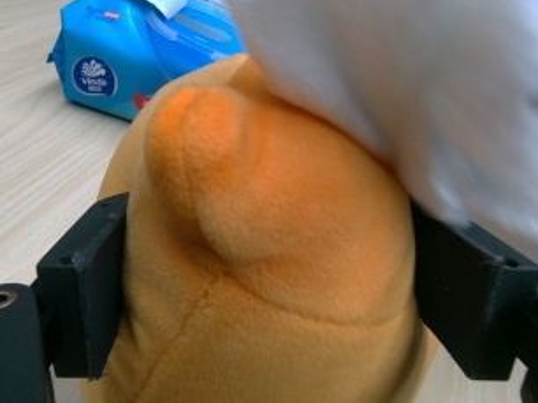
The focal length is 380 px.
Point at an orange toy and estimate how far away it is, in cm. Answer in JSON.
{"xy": [255, 271], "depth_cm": 6.4}
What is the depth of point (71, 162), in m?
0.241
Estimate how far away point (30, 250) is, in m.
0.188
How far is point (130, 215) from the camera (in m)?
0.076
